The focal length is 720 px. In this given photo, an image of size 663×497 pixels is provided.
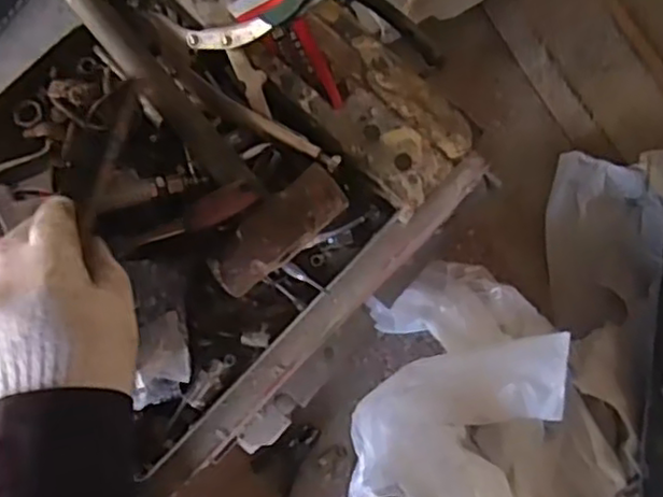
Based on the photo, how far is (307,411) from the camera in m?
1.387

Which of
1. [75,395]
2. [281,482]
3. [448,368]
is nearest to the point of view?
[75,395]

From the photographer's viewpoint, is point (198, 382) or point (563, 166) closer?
point (198, 382)

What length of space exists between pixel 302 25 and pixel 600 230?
1.037 meters

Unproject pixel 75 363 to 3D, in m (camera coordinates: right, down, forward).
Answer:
(-0.138, 0.062, 0.390)

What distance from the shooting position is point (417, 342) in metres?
1.425

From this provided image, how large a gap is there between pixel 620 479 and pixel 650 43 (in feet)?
2.952

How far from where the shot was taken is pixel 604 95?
1490 mm

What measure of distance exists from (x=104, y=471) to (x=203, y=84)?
0.318m

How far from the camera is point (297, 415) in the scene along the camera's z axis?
4.549 ft

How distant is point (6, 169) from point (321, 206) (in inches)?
9.70

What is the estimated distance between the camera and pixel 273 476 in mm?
1365

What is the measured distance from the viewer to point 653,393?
4.421ft

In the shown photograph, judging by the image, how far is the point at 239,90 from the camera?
0.580 m

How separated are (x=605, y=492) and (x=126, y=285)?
117.8 cm

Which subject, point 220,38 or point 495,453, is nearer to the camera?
point 220,38

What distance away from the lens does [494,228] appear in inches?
56.37

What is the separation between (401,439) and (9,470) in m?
0.890

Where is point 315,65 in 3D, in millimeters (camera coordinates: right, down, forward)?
(-13, -151, 587)

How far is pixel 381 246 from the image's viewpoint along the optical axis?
0.593 metres

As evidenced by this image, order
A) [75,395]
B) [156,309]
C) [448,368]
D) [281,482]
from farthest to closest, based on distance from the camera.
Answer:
[281,482] > [448,368] > [156,309] > [75,395]

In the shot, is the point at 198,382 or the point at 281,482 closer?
the point at 198,382

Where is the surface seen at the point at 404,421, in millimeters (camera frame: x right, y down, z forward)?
(120, 285, 1200)
